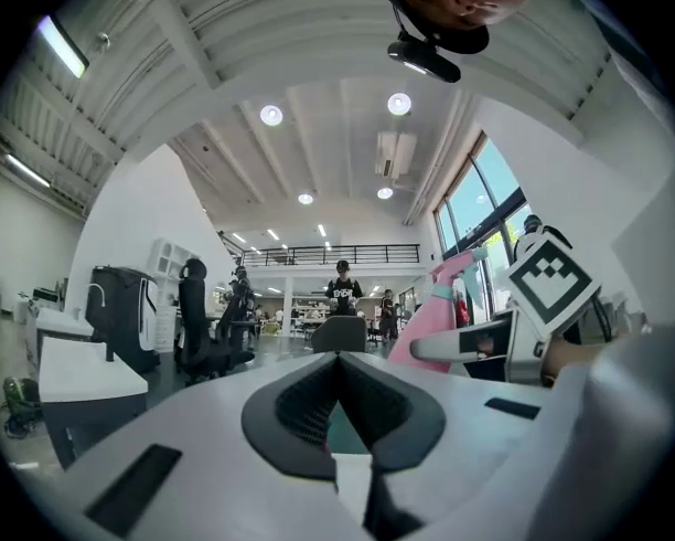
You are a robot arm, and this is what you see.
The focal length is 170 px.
Distance of the spot at (293,139) from the lens? No need to be exact. Spell it out.
Four hundred forty-seven centimetres
I'd like the distance from the camera to the spot at (397,201). No need to be exact. Spell it out.
Six hundred sixty-three centimetres
The spot at (338,209) — depth? No need to be exact. Spell it out.
Six hundred seventy-two centimetres
In this picture, how far from the camera is the spot at (360,247)? No need to be exact. Spell it out.
Six hundred fifty centimetres
I need to know if the spot at (321,188) is closer than 1600 centimetres to the camera.
Yes
What is the depth value of the spot at (427,159)? No need to be exact. Spell it out.
Four hundred fifty-four centimetres
I'd like the distance from the camera to the spot at (243,165). No need to be exact. Spell it out.
Five hundred fourteen centimetres
What's the 3D distance the spot at (243,165) to the spot at (360,247)? No need to be exact. Spell it out.
Five hundred sixty centimetres
